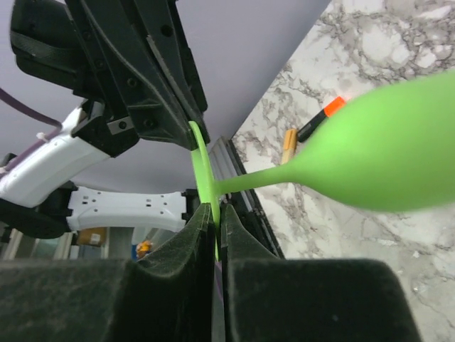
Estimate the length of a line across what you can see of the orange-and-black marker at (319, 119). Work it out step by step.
Physical span ~ 10.6 cm
Edge pixels: (297, 139), (342, 99)
Span in the image = sqrt((342 - 297)**2 + (139 - 99)**2) = 60 px
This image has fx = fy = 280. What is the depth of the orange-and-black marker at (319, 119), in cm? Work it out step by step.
Distance from the camera = focal length * physical span / span in the image = 280 * 10.6 / 60 = 49.5 cm
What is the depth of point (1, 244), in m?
1.97
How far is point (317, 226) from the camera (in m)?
0.45
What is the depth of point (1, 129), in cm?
62.2
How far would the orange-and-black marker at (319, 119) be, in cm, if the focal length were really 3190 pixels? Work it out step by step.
Distance from the camera = focal length * physical span / span in the image = 3190 * 10.6 / 60 = 563.6 cm
